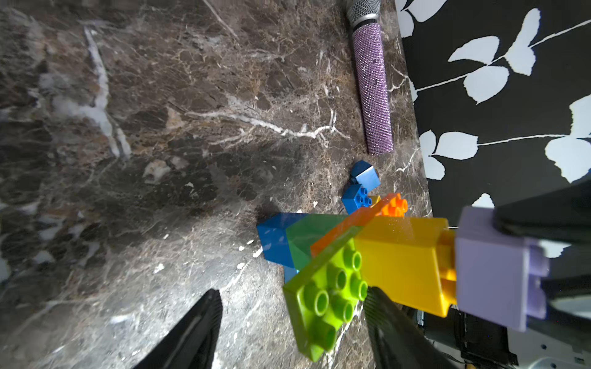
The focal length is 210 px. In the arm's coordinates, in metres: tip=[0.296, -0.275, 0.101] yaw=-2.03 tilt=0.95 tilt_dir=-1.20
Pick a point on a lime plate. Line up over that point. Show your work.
Lime plate: at (326, 296)
Spot straight below the gripper: (290, 296)
Error right in the picture: about 0.009 m
Error up in the picture: about 0.001 m
Picture right, in the arm's axes = (cos(yaw), sin(yaw)) = (cos(-2.03), sin(-2.03)) = (-0.443, -0.896)
Picture up, in the arm's axes = (-sin(yaw), cos(yaw)) = (0.896, -0.443)
Move = error right * picture right + error up * picture up = 0.009 * (-0.443, -0.896) + 0.001 * (0.896, -0.443) = (-0.003, -0.009) m
New position = tip + move = (0.296, -0.275) + (-0.003, -0.009) = (0.293, -0.284) m
Length of the move = sqrt((-0.003)^2 + (-0.009)^2) = 0.009 m
Already lined up (within 0.02 m)? 0.009 < 0.02, so yes
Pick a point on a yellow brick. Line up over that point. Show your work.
Yellow brick: at (402, 259)
Spot straight below the gripper: (290, 296)
Error right in the picture: about 0.039 m
Error up in the picture: about 0.015 m
Picture right, in the arm's axes = (cos(yaw), sin(yaw)) = (cos(-2.03), sin(-2.03)) = (-0.443, -0.896)
Picture up, in the arm's axes = (-sin(yaw), cos(yaw)) = (0.896, -0.443)
Move = error right * picture right + error up * picture up = 0.039 * (-0.443, -0.896) + 0.015 * (0.896, -0.443) = (-0.004, -0.042) m
New position = tip + move = (0.296, -0.275) + (-0.004, -0.042) = (0.292, -0.317) m
Length of the move = sqrt((-0.004)^2 + (-0.042)^2) = 0.042 m
Already lined up (within 0.02 m)? 0.042 >= 0.02, so no
